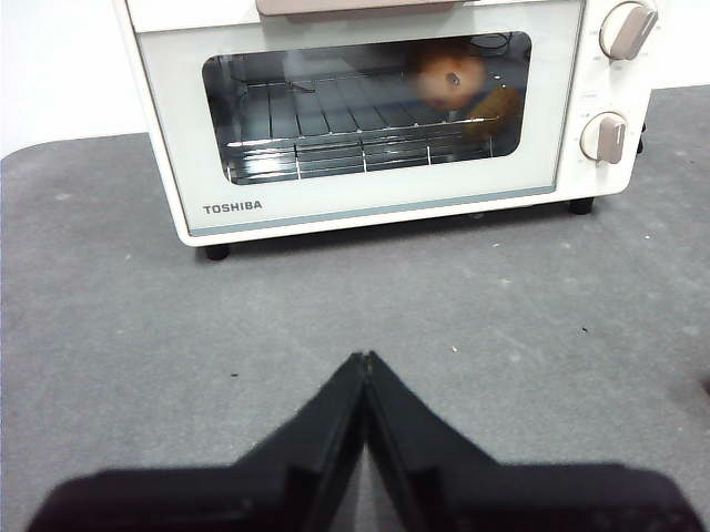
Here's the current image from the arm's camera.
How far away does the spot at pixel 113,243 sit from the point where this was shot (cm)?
~44.5 cm
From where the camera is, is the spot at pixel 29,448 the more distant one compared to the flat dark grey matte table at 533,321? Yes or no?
No
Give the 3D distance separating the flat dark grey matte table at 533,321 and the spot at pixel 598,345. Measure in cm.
~4.0 cm
